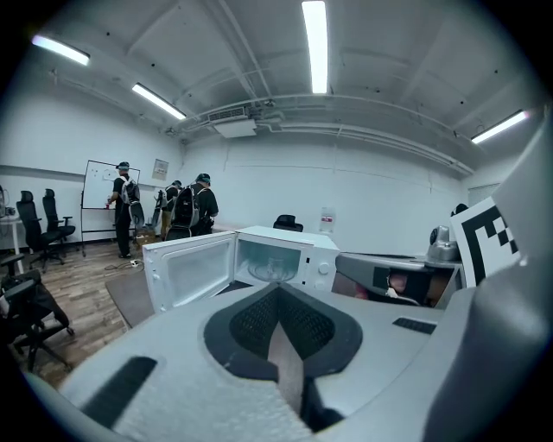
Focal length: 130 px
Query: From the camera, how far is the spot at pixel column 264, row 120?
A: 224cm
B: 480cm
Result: A
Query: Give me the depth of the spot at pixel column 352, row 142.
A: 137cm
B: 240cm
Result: B
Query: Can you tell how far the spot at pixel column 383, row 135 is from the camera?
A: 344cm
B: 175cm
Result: B
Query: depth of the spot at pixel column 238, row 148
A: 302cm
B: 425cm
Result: A
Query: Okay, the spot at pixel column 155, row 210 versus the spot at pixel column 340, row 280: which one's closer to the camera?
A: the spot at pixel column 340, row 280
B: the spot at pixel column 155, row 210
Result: A
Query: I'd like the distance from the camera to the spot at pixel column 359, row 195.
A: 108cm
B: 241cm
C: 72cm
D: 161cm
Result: B
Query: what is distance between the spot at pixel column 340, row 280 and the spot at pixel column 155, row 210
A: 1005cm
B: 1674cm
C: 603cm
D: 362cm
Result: D
